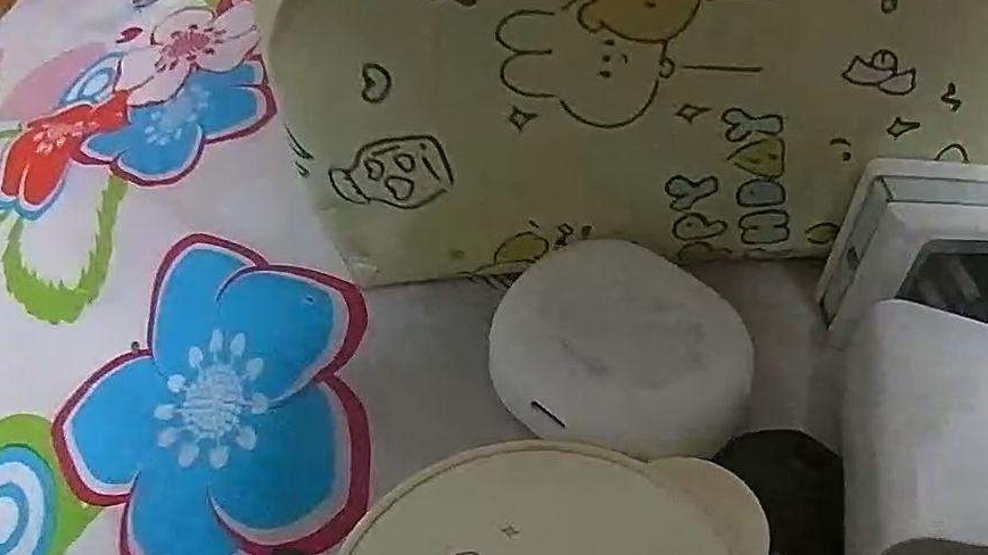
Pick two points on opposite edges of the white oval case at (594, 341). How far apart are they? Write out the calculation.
Real size ≈ 5.3 cm
Edge pixels: (492, 320), (754, 376)
Apparent size = √((754 - 492)² + (376 - 320)²) = 268 px
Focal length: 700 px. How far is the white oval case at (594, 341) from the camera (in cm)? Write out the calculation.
Distance from the camera = focal length × real size / apparent size = 700 × 5.3 / 268 = 13.8 cm
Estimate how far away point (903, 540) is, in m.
0.10
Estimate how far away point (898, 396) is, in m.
0.11
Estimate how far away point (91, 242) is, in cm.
17.8
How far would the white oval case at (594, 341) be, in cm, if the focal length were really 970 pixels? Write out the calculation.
Distance from the camera = focal length × real size / apparent size = 970 × 5.3 / 268 = 19.2 cm
